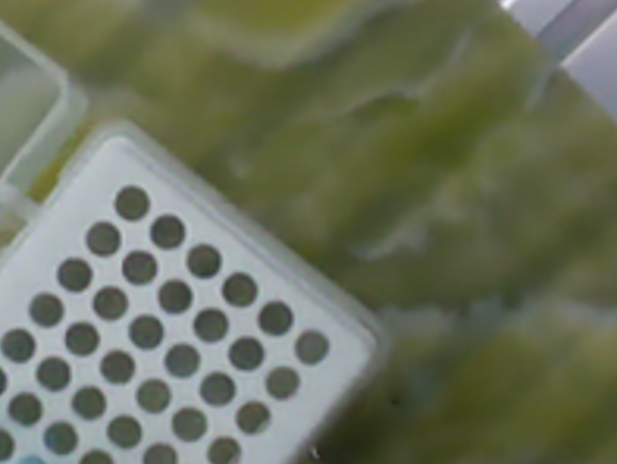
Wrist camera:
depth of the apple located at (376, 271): Apple not found.
